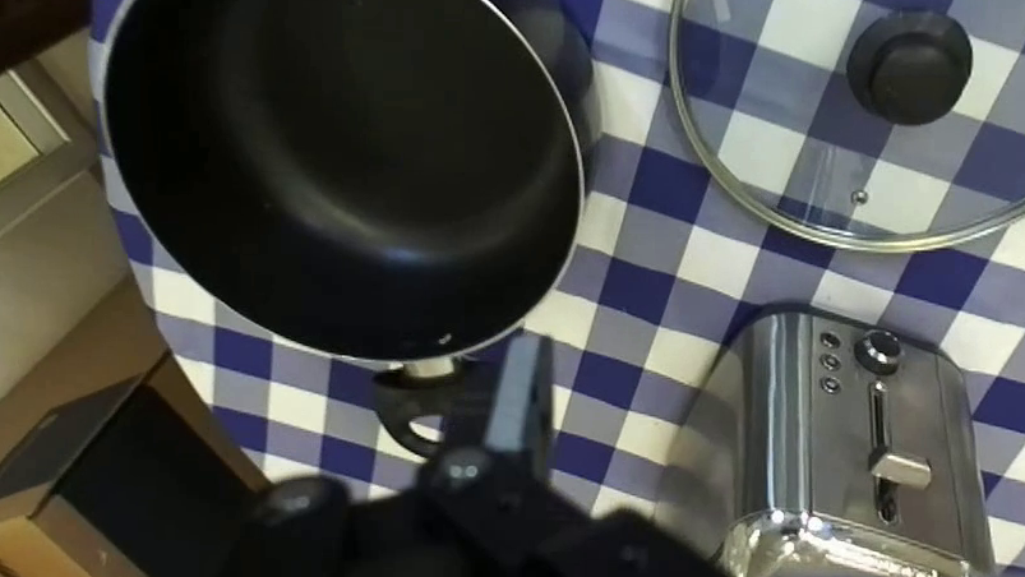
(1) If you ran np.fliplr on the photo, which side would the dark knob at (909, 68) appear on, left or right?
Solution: left
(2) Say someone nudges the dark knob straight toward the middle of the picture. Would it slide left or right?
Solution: left
